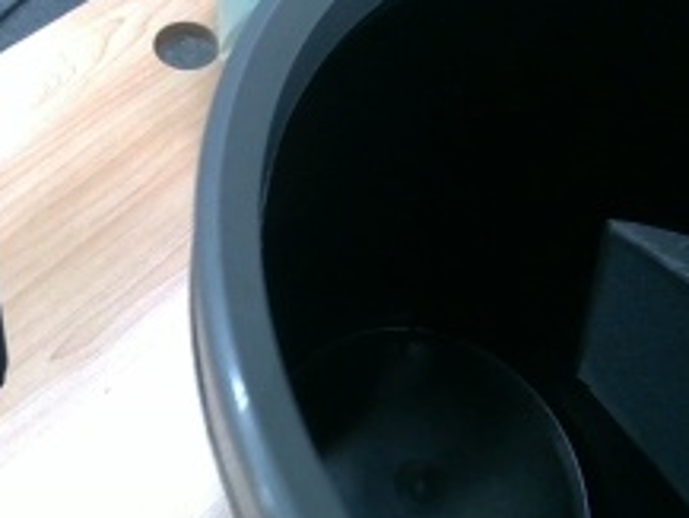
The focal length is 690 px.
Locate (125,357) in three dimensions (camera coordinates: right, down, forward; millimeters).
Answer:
(-128, 58, 389)

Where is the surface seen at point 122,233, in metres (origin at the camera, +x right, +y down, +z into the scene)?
(-0.142, -0.016, 0.426)

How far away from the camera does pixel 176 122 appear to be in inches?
18.73

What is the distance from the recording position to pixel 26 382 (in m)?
0.370

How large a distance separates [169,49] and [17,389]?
278mm

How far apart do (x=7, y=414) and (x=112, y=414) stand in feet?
0.189

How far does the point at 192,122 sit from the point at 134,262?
0.118 m

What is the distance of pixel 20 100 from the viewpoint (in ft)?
1.509

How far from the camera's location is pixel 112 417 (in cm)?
37.1

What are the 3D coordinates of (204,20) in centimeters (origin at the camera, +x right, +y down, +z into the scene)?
(-10.9, -18.4, 52.7)

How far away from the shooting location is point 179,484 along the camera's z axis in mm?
362

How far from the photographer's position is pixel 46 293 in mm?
397

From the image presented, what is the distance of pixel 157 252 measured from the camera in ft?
1.394

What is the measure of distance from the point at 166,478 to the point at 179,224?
161 mm

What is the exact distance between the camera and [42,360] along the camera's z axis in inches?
14.85

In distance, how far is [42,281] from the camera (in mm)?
400
